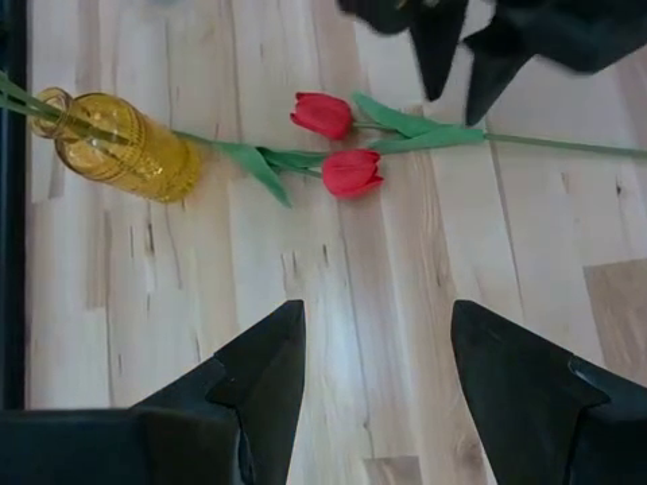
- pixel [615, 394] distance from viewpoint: 60 millimeters
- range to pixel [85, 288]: 415 millimeters
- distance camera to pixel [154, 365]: 381 millimeters
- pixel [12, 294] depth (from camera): 427 millimeters
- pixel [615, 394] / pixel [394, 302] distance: 269 millimeters
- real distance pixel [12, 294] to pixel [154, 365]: 170 millimeters
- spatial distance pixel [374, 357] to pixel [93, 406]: 259 millimeters
